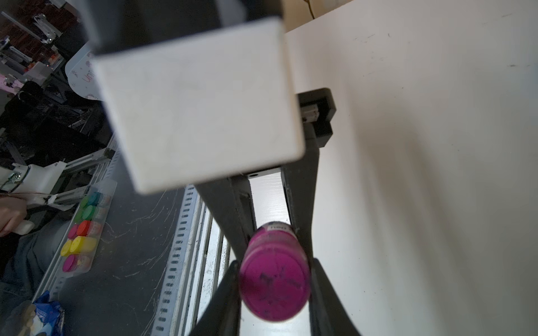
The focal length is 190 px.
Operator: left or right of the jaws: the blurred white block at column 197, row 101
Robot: Left, I think.
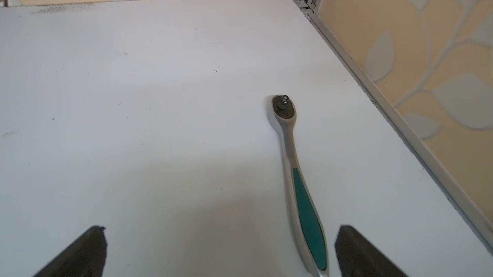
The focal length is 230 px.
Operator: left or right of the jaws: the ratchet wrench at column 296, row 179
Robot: Right, I think.
